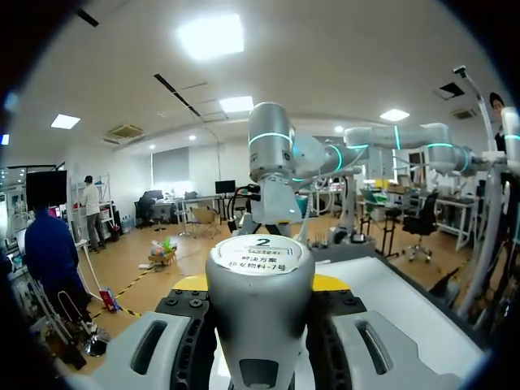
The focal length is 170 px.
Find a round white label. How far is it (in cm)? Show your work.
Pixel: (266, 255)
Opposite edges: (218, 255), (301, 255)
Size in the image = 301 - 218 = 83 px
Physical size ≈ 3.7 cm
Distance = focal length × physical size / size in the image = 170 × 3.7 / 83 = 7.6 cm
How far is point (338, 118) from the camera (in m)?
3.594
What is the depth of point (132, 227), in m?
4.008
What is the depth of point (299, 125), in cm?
404.9
